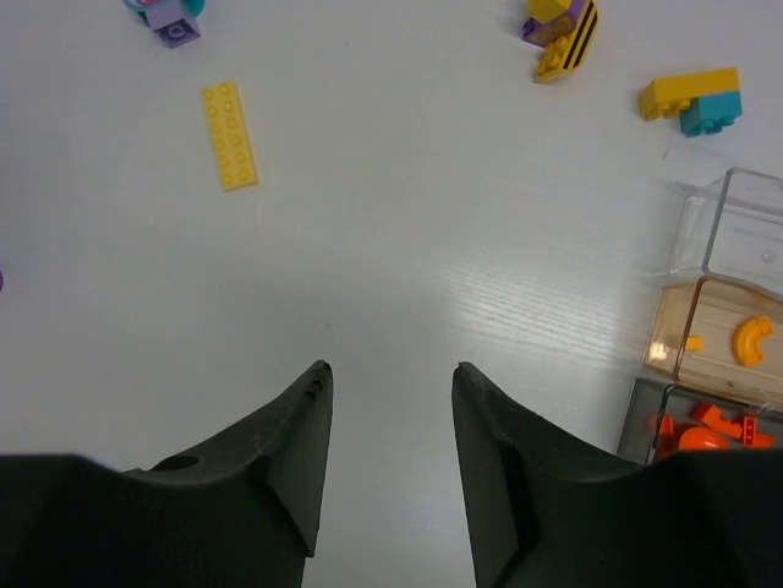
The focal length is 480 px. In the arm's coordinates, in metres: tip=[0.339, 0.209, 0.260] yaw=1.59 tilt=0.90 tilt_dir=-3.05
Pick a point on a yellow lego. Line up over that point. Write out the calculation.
Yellow lego: at (233, 150)
Where the gripper would land: (423, 340)
Error right in the picture ≈ -0.168 m
Error up in the picture ≈ 0.171 m
Picture right, in the arm's axes = (cos(yaw), sin(yaw)) = (cos(1.59), sin(1.59)) = (-0.019, 1.000)
Picture up, in the arm's axes = (-sin(yaw), cos(yaw)) = (-1.000, -0.019)
Move = error right × picture right + error up × picture up = -0.168 × (-0.019, 1.000) + 0.171 × (-1.000, -0.019) = (-0.168, -0.171) m
Goal = tip + move = (0.339, 0.209) + (-0.168, -0.171) = (0.171, 0.038) m
Distance to move = √((-0.168)² + (-0.171)²) = 0.240 m
Lined up to begin with (within 0.02 m)? 0.240 ≥ 0.02, so no
